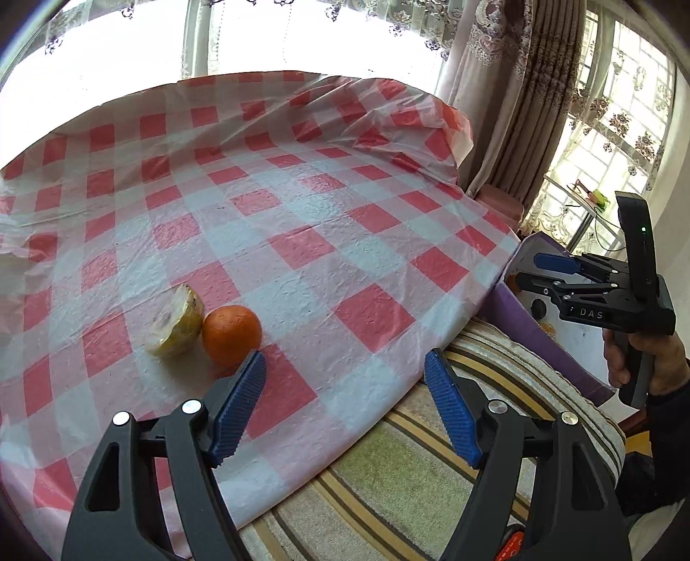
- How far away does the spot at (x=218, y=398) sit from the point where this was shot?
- 3.0 inches
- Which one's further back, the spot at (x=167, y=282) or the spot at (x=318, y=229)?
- The spot at (x=318, y=229)
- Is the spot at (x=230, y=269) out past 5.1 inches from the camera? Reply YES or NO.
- YES
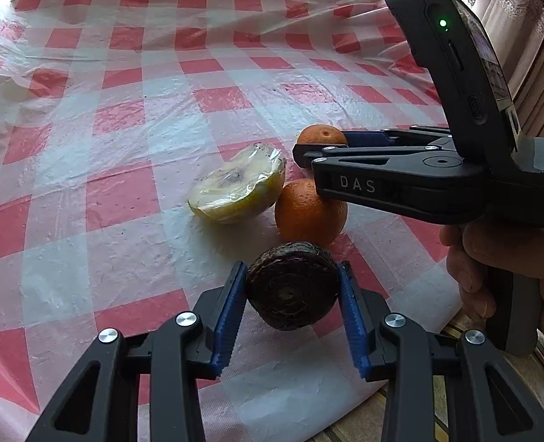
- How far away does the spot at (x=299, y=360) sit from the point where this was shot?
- 5.0 inches
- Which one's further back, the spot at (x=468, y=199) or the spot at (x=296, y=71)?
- The spot at (x=296, y=71)
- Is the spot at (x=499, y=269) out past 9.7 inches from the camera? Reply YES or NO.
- NO
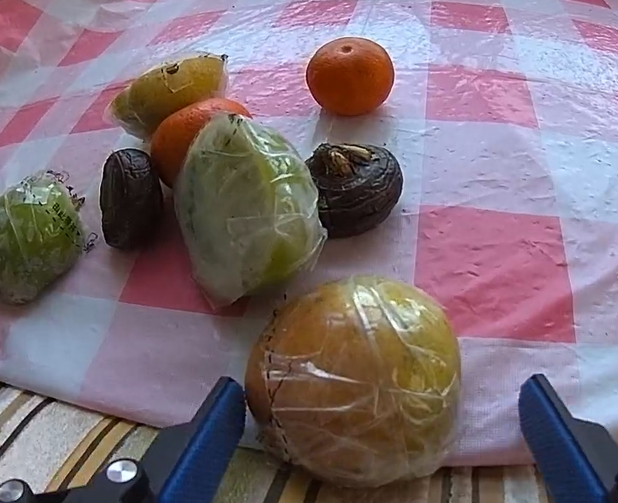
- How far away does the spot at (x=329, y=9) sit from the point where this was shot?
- 11.6 inches
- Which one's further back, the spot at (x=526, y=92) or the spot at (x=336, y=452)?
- The spot at (x=526, y=92)
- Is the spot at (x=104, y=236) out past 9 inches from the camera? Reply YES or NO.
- NO
